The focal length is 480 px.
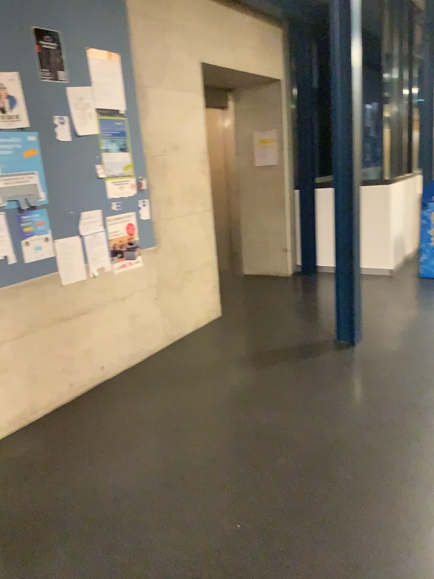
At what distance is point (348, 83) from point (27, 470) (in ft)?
10.2

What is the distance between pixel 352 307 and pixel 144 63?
2.37 m

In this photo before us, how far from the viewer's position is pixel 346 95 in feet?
11.0

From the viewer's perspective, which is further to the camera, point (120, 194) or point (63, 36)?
point (120, 194)

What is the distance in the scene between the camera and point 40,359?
2961 mm

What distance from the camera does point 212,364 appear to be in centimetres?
360

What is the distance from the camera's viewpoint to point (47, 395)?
3.02 meters

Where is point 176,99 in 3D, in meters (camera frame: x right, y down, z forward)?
(-0.32, -1.48, 3.88)

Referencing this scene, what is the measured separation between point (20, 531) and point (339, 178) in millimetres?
2843

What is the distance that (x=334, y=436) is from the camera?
2.55m

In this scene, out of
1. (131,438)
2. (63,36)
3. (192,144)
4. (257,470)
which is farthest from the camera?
(192,144)

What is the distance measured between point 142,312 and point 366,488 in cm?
213

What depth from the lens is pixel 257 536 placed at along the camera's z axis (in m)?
1.92

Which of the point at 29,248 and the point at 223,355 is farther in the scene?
the point at 223,355

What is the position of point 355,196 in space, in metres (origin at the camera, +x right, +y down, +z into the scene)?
(0.99, -0.62, 3.44)

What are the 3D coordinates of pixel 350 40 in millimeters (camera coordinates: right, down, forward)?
(911, -1644, 3266)

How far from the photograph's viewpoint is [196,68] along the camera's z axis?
407cm

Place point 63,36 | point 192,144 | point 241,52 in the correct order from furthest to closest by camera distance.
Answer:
1. point 241,52
2. point 192,144
3. point 63,36

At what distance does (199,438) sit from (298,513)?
76cm

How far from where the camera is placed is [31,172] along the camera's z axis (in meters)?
2.81

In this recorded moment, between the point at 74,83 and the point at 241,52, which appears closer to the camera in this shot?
the point at 74,83

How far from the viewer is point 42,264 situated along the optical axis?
2.93 m

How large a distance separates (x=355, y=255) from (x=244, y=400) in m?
1.37
